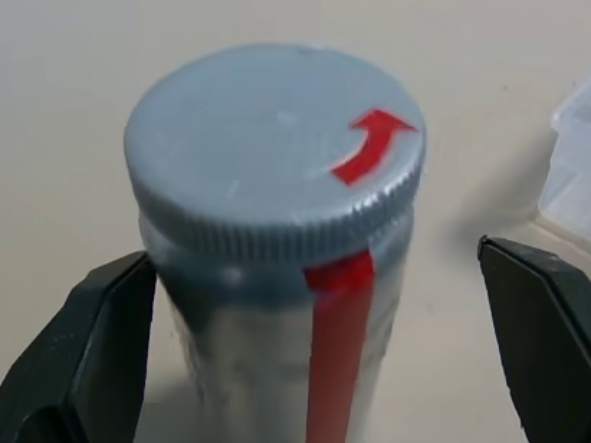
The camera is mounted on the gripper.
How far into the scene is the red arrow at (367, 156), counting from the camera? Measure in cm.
about 9.5 cm
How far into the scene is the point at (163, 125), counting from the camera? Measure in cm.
about 10.0 cm
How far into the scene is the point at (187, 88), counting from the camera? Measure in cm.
about 10.6 cm
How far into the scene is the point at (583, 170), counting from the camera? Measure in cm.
about 25.9 cm
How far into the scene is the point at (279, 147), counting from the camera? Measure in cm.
about 9.6 cm
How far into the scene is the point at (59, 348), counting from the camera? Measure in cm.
about 8.4 cm
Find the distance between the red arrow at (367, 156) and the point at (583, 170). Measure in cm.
about 20.2 cm
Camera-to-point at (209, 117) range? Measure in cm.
about 10.1 cm
